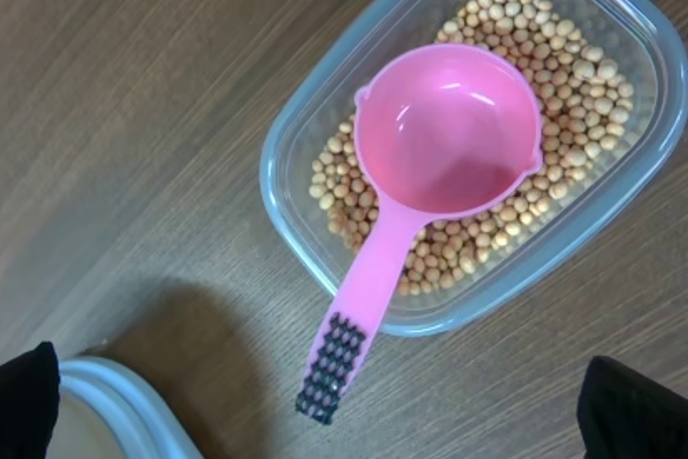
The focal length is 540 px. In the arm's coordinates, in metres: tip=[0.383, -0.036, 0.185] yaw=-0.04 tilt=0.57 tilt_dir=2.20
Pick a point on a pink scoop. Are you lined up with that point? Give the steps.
Pink scoop: pixel (443, 141)
Going straight down, the gripper lands at: (449, 267)
Offset right in the image ≈ -0.003 m
Offset up in the image ≈ 0.055 m
Image right, in the arm's axes = (cos(yaw), sin(yaw)) = (cos(-0.04), sin(-0.04)) = (0.999, -0.040)
Image up, in the arm's axes = (-sin(yaw), cos(yaw)) = (0.040, 0.999)
Move = offset right · image right + offset up · image up = -0.003 · (0.999, -0.040) + 0.055 · (0.040, 0.999) = (-0.001, 0.055) m
Goal = tip + move = (0.383, -0.036) + (-0.001, 0.055) = (0.382, 0.019) m
Distance to move = √((-0.001)² + 0.055²) = 0.055 m
Lined up (within 0.02 m)? 0.055 ≥ 0.02, so no
